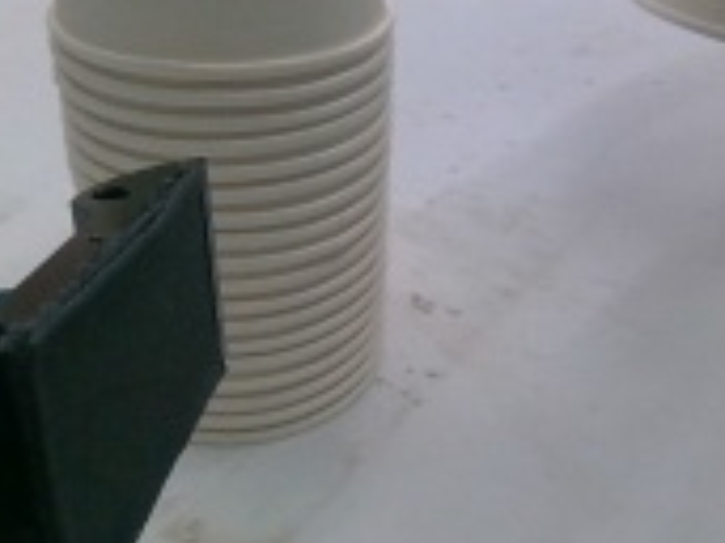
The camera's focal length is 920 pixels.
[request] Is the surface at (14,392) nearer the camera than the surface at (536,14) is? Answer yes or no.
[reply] Yes
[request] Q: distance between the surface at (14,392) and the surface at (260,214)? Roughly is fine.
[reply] 13 cm
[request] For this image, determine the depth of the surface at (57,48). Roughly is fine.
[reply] 19 cm
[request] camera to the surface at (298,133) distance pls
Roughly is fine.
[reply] 19 cm
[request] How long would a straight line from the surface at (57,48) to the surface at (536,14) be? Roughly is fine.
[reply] 35 cm
